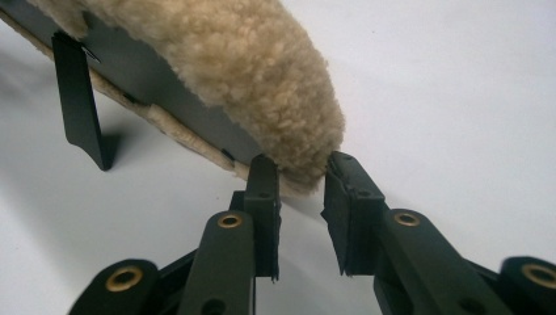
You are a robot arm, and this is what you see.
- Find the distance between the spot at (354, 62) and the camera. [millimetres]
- 240 millimetres.
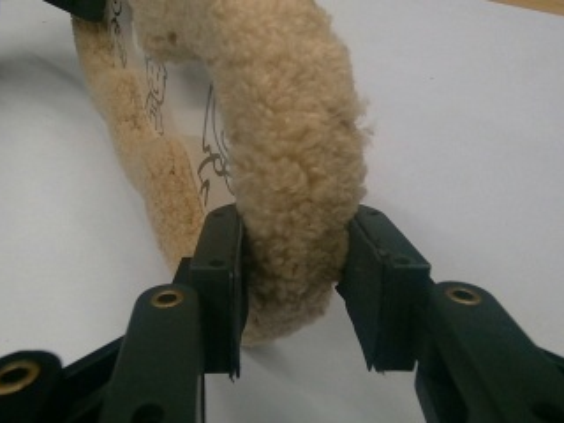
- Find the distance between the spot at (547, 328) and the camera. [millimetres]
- 166 millimetres.
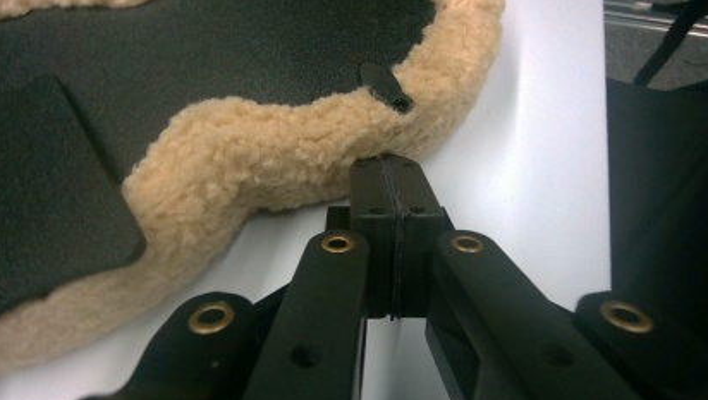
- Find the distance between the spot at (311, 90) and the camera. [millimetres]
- 108 millimetres.
